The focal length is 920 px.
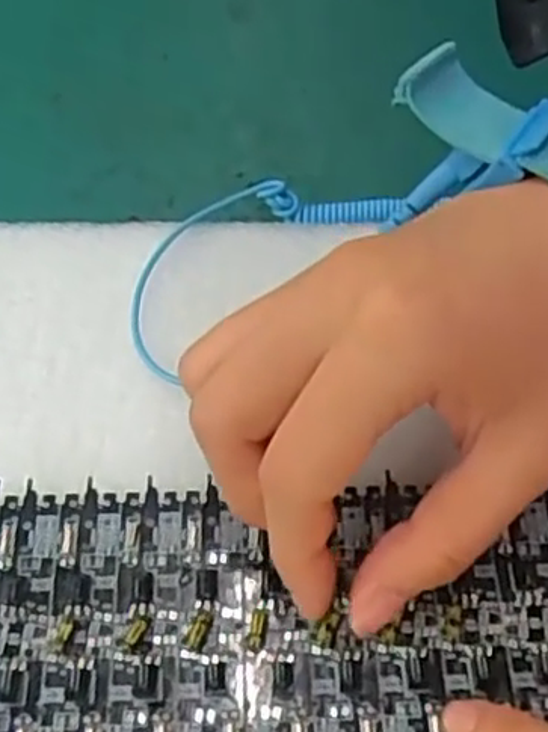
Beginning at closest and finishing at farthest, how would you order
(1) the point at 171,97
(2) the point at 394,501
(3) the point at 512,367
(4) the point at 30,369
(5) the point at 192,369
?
(3) the point at 512,367, (5) the point at 192,369, (2) the point at 394,501, (4) the point at 30,369, (1) the point at 171,97

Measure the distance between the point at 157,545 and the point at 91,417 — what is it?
4.5 cm

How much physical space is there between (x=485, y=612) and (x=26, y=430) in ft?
0.43

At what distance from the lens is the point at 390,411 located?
191mm

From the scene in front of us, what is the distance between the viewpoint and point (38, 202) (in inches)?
12.36

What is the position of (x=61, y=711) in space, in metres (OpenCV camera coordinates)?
(-0.049, 0.080, 0.216)

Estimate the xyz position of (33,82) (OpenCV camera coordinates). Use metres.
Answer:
(-0.091, -0.107, 0.346)

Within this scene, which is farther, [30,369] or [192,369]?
[30,369]

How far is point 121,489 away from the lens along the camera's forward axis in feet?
0.80

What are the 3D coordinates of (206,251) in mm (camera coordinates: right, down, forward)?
(-21, -36, 290)

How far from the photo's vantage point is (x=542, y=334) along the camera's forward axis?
7.89 inches

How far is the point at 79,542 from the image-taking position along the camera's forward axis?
0.776 feet

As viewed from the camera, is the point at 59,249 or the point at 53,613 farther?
the point at 59,249

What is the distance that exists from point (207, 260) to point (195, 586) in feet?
0.34

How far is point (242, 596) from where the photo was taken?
0.23m

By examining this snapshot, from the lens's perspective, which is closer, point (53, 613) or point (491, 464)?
point (491, 464)

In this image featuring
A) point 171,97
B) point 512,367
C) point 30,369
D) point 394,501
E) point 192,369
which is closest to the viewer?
point 512,367

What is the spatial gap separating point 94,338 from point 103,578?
0.08 metres

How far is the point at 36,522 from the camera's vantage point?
9.40 inches

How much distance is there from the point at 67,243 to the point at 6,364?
4.8cm

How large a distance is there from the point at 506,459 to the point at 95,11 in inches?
10.20

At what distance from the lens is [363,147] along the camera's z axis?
0.33 meters

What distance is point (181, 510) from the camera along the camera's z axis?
0.24 metres
